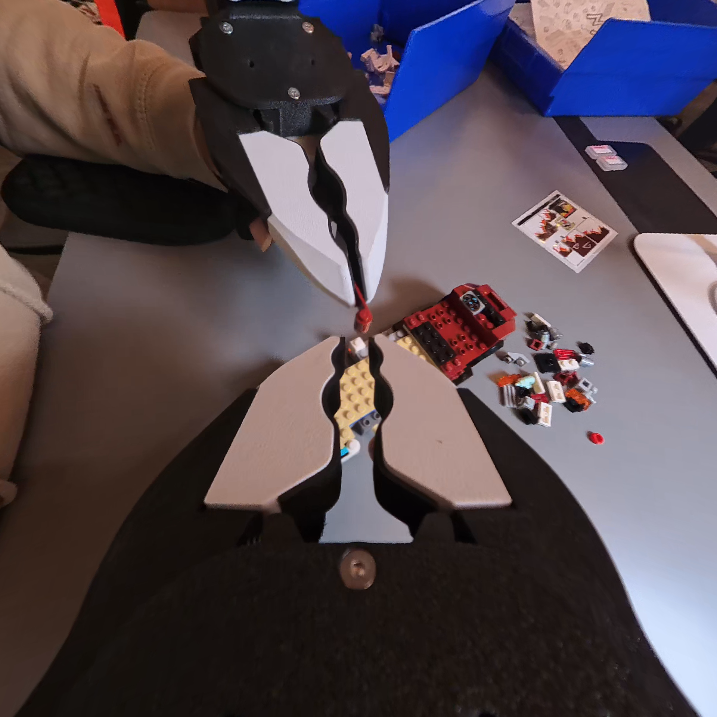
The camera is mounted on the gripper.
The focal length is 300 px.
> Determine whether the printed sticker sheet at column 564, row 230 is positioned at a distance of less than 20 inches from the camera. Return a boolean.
true
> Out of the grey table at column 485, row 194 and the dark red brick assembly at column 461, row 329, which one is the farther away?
the grey table
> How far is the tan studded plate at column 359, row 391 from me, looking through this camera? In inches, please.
~7.6 inches
